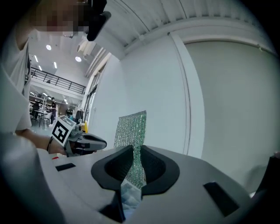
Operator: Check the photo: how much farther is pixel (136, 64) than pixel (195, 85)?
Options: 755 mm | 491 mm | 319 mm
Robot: 491 mm
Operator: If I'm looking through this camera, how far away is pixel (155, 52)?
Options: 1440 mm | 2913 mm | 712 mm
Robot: 712 mm
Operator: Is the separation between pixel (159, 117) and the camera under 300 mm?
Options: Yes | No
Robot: No
